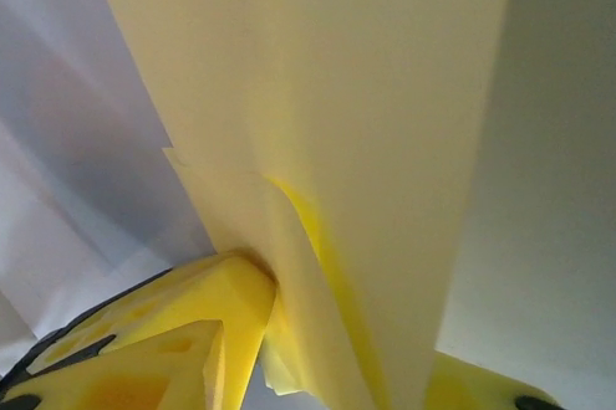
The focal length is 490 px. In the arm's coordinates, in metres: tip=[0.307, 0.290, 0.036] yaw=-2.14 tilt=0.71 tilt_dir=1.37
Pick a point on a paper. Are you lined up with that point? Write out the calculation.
Paper: at (347, 57)
Spot straight below the gripper: (307, 309)
Error right in the image ~ -0.002 m
Error up in the image ~ 0.052 m
Image right, in the arm's axes = (cos(yaw), sin(yaw)) = (cos(-2.14), sin(-2.14)) = (-0.539, -0.842)
Image up, in the arm's axes = (-sin(yaw), cos(yaw)) = (0.842, -0.539)
Move = error right * image right + error up * image up = -0.002 * (-0.539, -0.842) + 0.052 * (0.842, -0.539) = (0.045, -0.026) m
Target = tip + move = (0.307, 0.290) + (0.045, -0.026) = (0.352, 0.264) m
Length of the move = sqrt(0.045**2 + (-0.026)**2) = 0.052 m
Lined up (within 0.02 m)? 0.052 >= 0.02, so no
